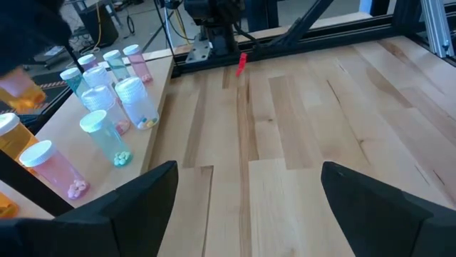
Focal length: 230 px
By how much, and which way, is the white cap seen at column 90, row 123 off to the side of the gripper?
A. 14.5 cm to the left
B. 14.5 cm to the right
A. 14.5 cm to the left
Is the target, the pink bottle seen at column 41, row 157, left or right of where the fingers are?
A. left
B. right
A. left
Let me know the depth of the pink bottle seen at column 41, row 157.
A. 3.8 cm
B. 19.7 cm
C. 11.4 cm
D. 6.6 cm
B. 19.7 cm
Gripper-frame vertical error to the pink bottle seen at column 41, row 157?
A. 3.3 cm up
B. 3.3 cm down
B. 3.3 cm down
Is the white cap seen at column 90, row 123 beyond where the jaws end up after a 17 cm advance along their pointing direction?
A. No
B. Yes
A. No
